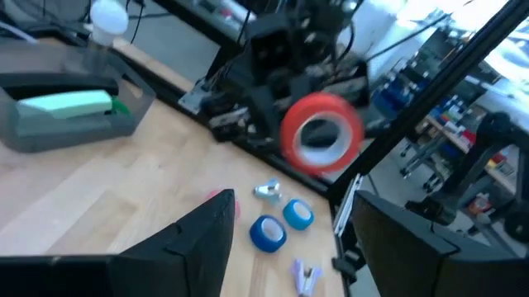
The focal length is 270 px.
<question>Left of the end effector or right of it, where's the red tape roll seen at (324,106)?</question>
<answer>Measured against the claw, the red tape roll seen at (324,106) lies right.</answer>
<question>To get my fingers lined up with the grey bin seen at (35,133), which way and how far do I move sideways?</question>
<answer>Measured left/right from the fingertips, the grey bin seen at (35,133) sits 0.295 meters left.</answer>
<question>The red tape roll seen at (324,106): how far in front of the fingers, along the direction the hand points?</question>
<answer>The red tape roll seen at (324,106) lies ahead of the gripper tips, along the gripper axis, by 0.100 meters.</answer>
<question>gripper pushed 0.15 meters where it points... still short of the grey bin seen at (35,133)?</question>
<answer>Yes.</answer>
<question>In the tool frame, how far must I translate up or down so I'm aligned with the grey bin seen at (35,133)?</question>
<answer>The gripper's vertical error to the grey bin seen at (35,133), expressed in its own frame, is 0.035 meters down.</answer>
